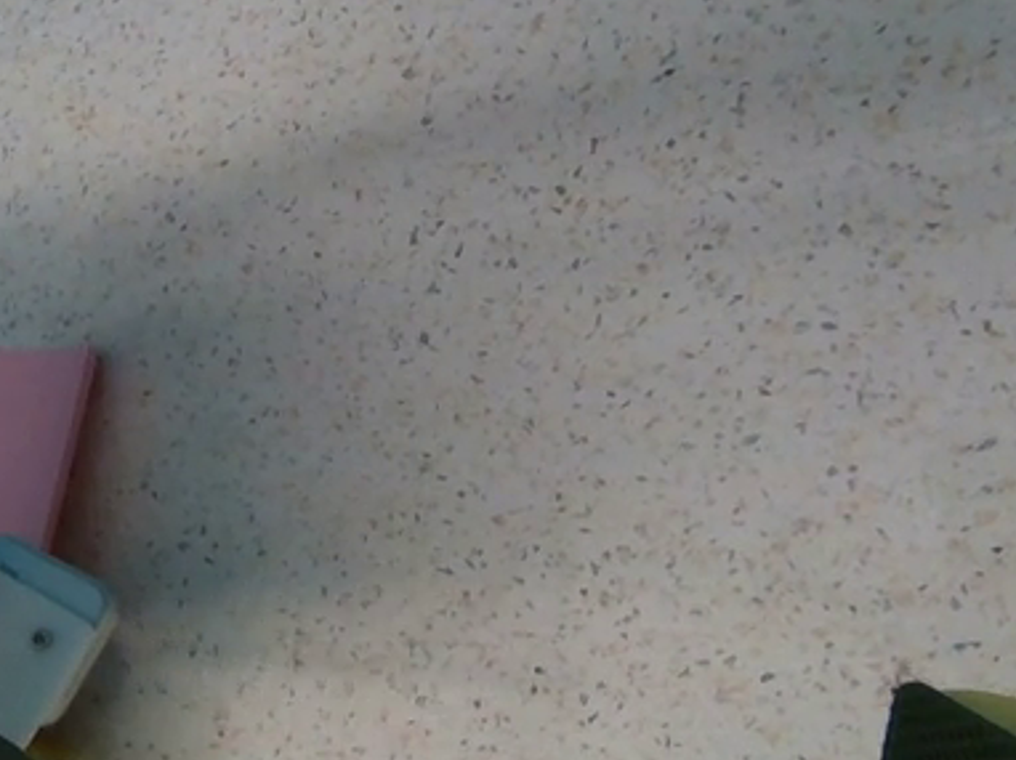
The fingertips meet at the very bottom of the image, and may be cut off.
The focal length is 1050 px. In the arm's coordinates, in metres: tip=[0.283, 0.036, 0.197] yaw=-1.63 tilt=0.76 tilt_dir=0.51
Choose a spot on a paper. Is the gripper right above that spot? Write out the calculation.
Paper: at (14, 439)
Going straight down, the gripper lands at: (772, 597)
Offset right in the image ≈ -0.262 m
Offset up in the image ≈ 0.051 m
Image right, in the arm's axes = (cos(yaw), sin(yaw)) = (cos(-1.63), sin(-1.63)) = (-0.059, -0.998)
Image up, in the arm's axes = (-sin(yaw), cos(yaw)) = (0.998, -0.059)
Move = offset right × image right + offset up × image up = -0.262 × (-0.059, -0.998) + 0.051 × (0.998, -0.059) = (0.066, 0.258) m
Target = tip + move = (0.283, 0.036) + (0.066, 0.258) = (0.349, 0.294) m
Distance to move = √(0.066² + 0.258²) = 0.266 m
Lined up (within 0.02 m)? 0.266 ≥ 0.02, so no
